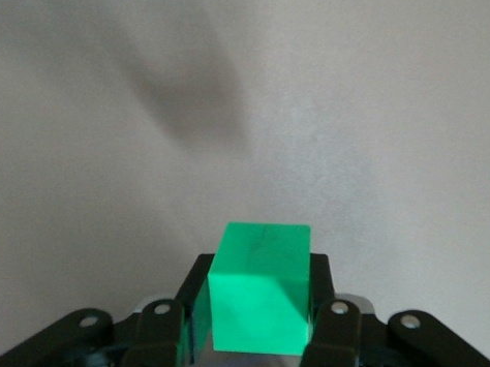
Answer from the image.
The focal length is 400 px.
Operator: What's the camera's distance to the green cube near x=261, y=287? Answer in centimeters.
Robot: 13 cm.
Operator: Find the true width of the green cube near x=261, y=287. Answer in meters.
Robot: 0.03 m.
